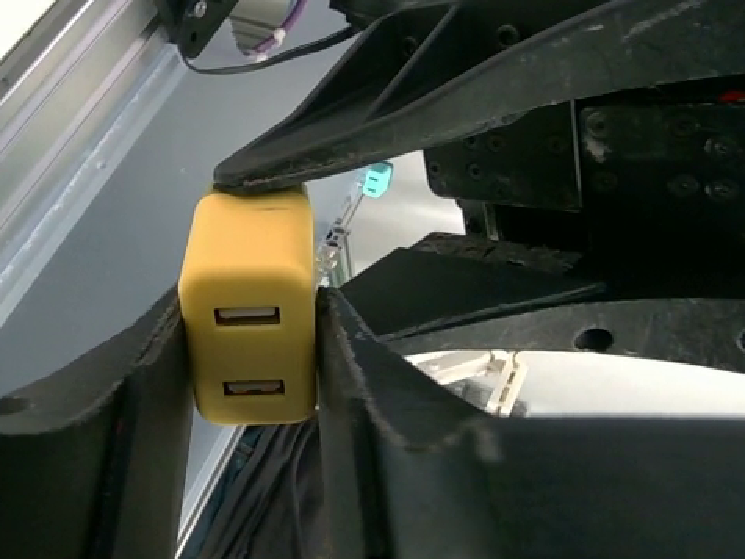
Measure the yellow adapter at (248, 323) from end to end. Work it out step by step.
Actual span ≈ 4.9 cm
Opposite edges: (243, 198), (252, 423)
Span in the image = √((252 - 243)² + (423 - 198)²) = 225 px
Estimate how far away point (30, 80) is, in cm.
28.5
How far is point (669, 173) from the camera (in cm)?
14.5
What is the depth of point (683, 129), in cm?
13.8
